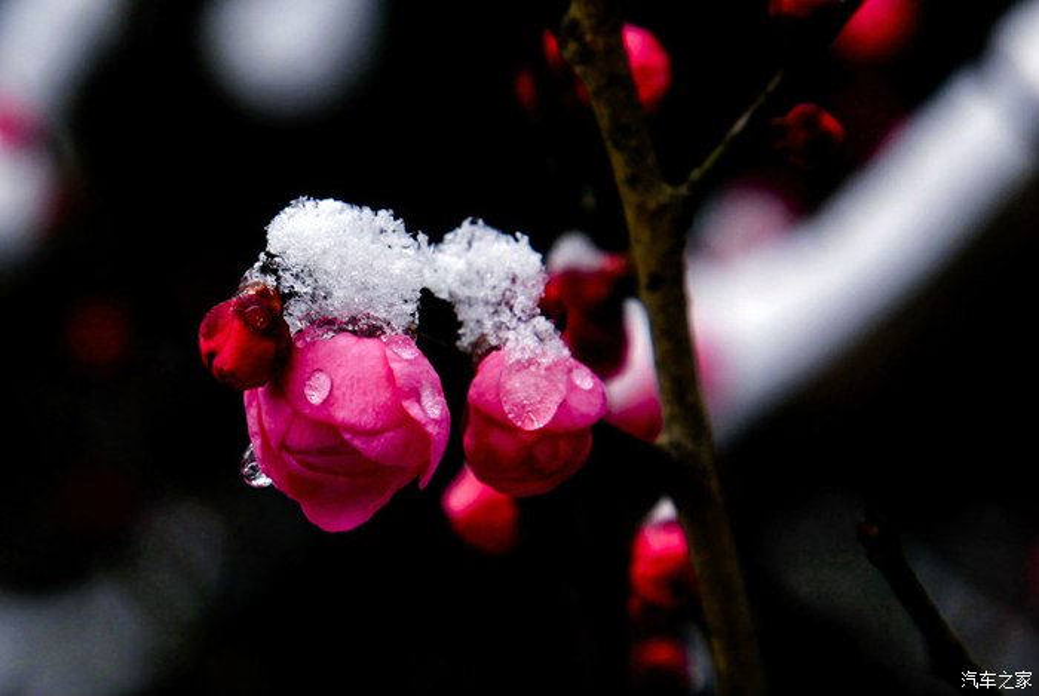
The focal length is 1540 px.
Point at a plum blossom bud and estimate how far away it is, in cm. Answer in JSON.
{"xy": [349, 425], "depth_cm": 9.0}
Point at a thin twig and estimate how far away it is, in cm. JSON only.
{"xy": [732, 134], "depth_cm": 10.1}
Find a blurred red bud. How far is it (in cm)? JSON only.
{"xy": [245, 337], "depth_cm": 8.9}
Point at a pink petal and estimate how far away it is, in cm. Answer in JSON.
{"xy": [420, 396], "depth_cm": 9.2}
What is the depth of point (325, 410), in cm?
9.1
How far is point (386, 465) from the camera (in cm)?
9.3
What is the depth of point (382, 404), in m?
0.091
